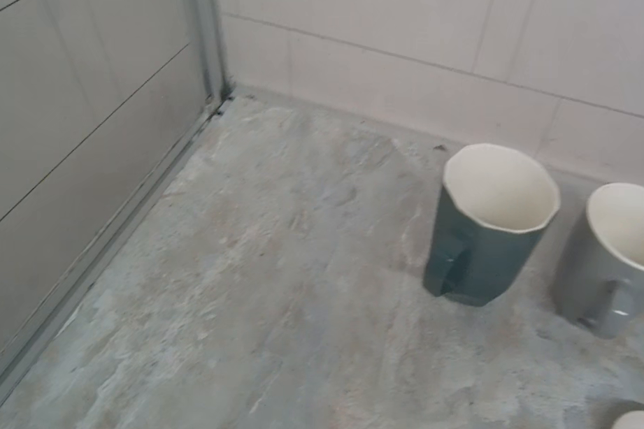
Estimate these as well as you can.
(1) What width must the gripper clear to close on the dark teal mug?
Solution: 77 mm
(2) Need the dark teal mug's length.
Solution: 123 mm
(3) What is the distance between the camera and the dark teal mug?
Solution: 350 mm
